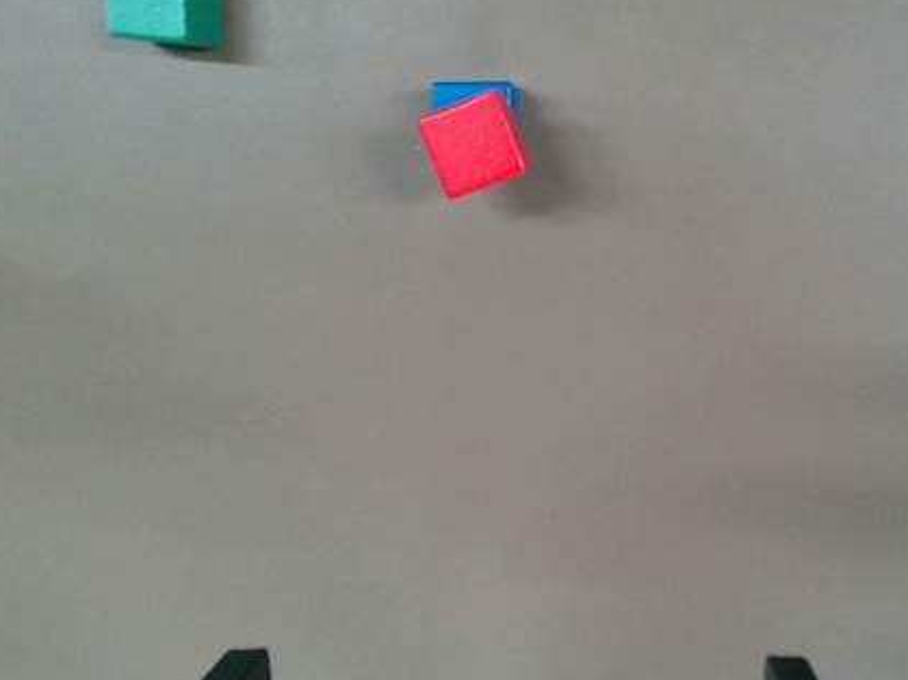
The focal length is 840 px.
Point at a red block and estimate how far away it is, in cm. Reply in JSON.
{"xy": [473, 139], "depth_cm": 47.7}
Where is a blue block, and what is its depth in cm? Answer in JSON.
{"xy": [449, 92], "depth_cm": 51.6}
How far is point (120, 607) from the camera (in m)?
0.679
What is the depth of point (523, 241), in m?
0.587
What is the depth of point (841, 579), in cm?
65.3
